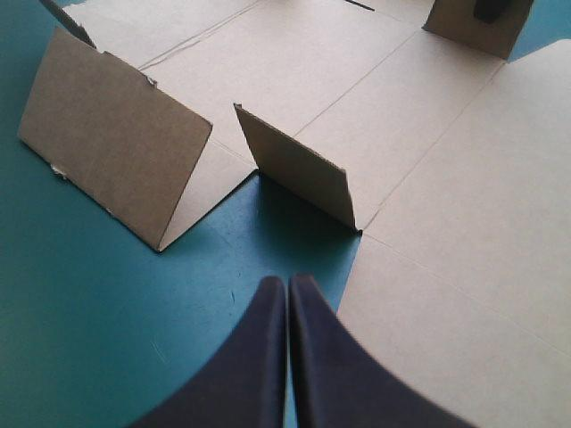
Q: Is the wide end wall seen at [115, 169] nearer than 30 inches to the camera or not?
A: Yep.
Q: Tell me the distance between the camera and the surface at [54, 58]. I need it in inches. Leave out the unit.
A: 14
Q: I want to know how far the surface at [479, 319] is from the camera. I need it in inches. Leave out the unit.
A: 11
Q: What's the depth of the surface at [280, 314] in this frame in inches? Leave out the unit.
A: 4
